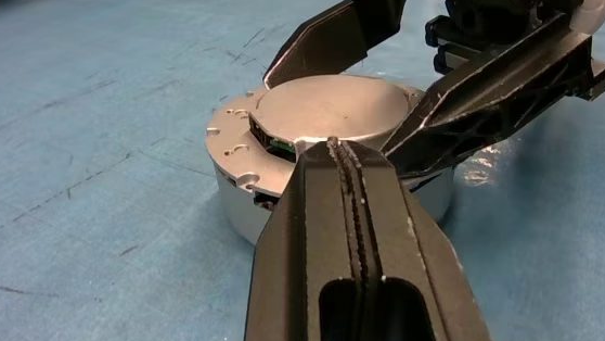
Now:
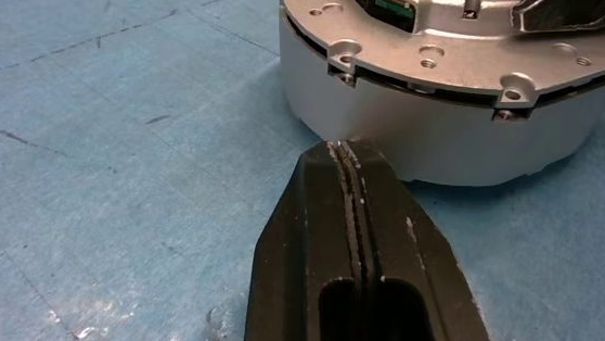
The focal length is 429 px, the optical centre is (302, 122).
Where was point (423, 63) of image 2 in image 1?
hidden
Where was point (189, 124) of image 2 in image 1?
[154, 250]
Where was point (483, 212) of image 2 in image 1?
hidden
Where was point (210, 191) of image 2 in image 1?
[178, 301]
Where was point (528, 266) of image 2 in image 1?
hidden
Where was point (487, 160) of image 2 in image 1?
hidden
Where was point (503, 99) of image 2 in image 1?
hidden
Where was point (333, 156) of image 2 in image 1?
on the gripper
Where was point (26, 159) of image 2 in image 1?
[25, 306]
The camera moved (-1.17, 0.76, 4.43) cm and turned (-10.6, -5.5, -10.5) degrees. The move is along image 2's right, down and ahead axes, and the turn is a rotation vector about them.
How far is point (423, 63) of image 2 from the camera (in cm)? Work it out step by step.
Match in image 1: hidden, so can't triangulate
Depth by eye ~ 9.1 cm
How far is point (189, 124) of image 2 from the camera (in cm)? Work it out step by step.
Match in image 1: (154, 250)
Lens distortion: small
With the camera's turn undone = (154, 250) rotated by (10.6, 5.5, 10.5) degrees = (190, 142)
Parallax in y = 142 - 124 = 18 px
Pixels from centre = 142 - 122 = 20 px
Depth = (focal length * move down - pixels from centre * move ahead) / parallax = (429 * 0.76 - 20 * 4.43) / 18 = (326.04 - 88.6) / 18 = 237.44 / 18 = 13.2 cm
